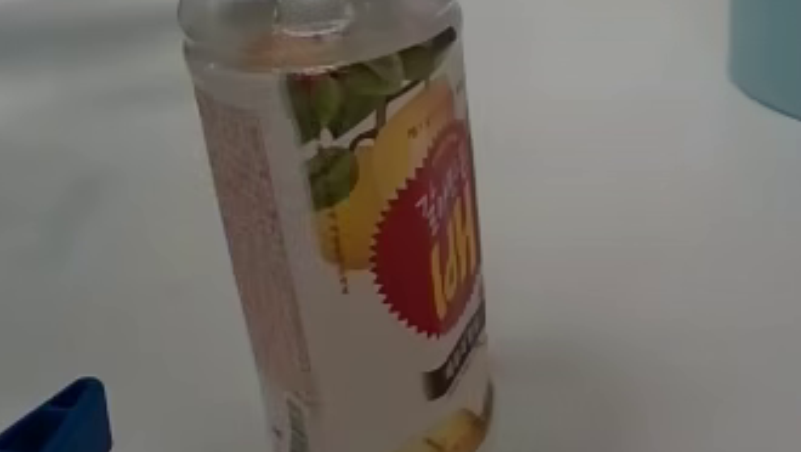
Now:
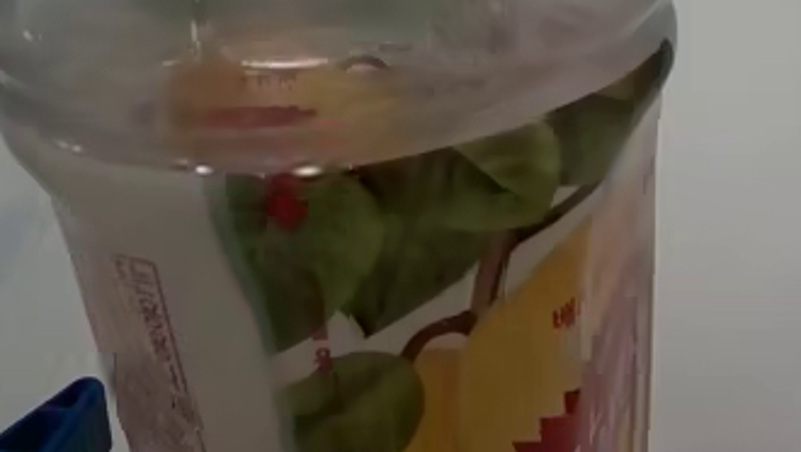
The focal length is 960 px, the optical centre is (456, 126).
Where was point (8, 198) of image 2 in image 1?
[78, 170]
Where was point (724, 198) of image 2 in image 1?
[592, 154]
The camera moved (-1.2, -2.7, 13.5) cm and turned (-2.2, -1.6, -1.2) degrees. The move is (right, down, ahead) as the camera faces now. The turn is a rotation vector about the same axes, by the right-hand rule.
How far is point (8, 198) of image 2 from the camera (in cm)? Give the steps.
Same point in image 1: (78, 170)
Lens distortion: small
Corrected for the turn = (78, 170) rotated by (2.2, 1.6, 1.2) degrees = (109, 125)
Disparity in x = 109 - 8 = 101 px
Pixels from centre = 109 - 456 = -347 px
Depth = (focal length * move right - pixels from centre * move ahead) / disparity = (960 * (-1.2) - (-347) * 13.5) / 101 = (-1152 - (-4684.5)) / 101 = 3532.5 / 101 = 35.0 cm
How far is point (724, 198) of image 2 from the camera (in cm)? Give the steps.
Same point in image 1: (592, 154)
Lens distortion: small
Corrected for the turn = (592, 154) rotated by (2.2, 1.6, 1.2) degrees = (619, 120)
Disparity in x = 619 - 724 = -105 px
Pixels from centre = 619 - 456 = 163 px
Depth = (focal length * move right - pixels from centre * move ahead) / disparity = (960 * (-1.2) - 163 * 13.5) / (-105) = (-1152 - 2200.5) / (-105) = -3352.5 / (-105) = 31.9 cm
